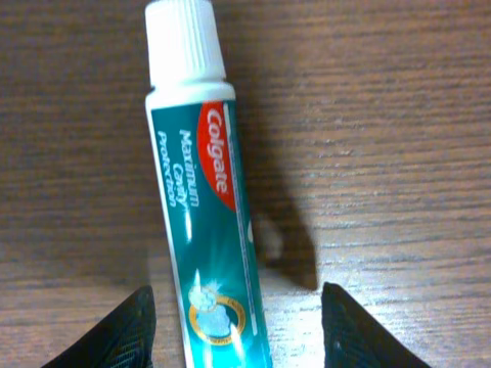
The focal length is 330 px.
Up or down in image to aim the jaws at the teal toothpaste tube at x=201, y=194 = Up.
